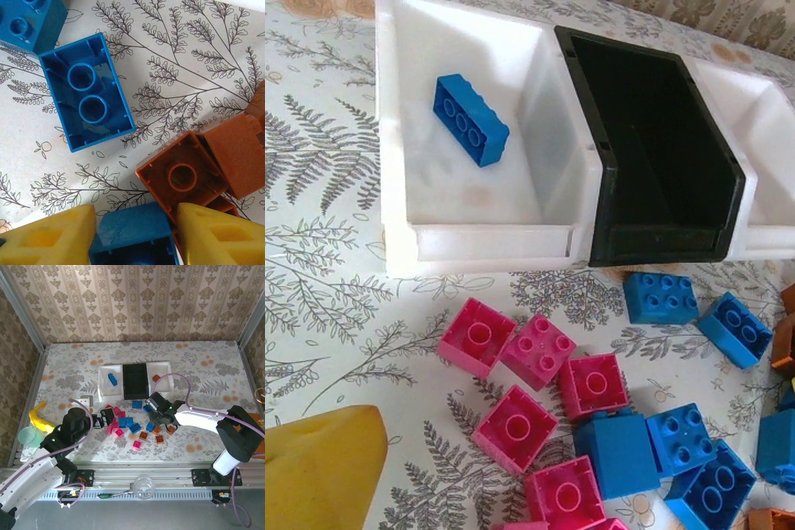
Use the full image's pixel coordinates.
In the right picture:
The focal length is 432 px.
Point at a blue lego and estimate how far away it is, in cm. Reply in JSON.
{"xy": [471, 117], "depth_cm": 30.3}
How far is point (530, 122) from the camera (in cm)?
34.2
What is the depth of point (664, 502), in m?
0.251
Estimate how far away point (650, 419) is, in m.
0.236
